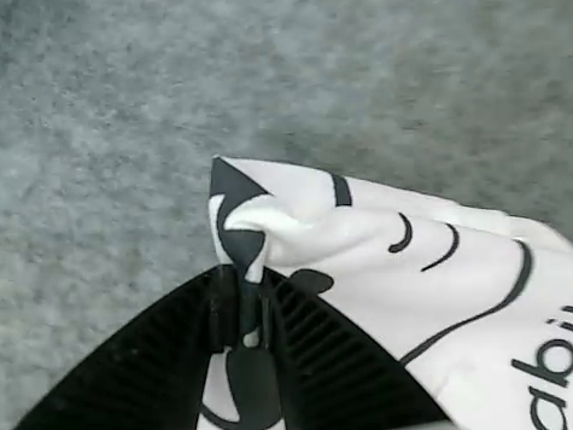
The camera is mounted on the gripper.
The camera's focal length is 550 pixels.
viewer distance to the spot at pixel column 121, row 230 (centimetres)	14.8
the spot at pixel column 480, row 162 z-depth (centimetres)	15.8
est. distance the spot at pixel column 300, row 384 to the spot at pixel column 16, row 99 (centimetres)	10.1
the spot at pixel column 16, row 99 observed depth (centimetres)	13.7
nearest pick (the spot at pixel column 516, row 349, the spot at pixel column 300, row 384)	spot at pixel column 300, row 384
